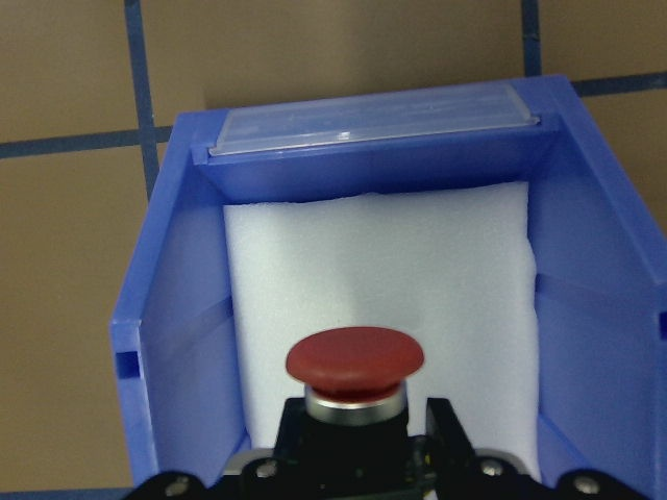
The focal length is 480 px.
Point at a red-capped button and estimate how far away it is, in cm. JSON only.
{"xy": [352, 364], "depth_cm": 14.2}
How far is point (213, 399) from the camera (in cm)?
24.0
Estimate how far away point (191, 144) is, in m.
0.236
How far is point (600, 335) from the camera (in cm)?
20.2
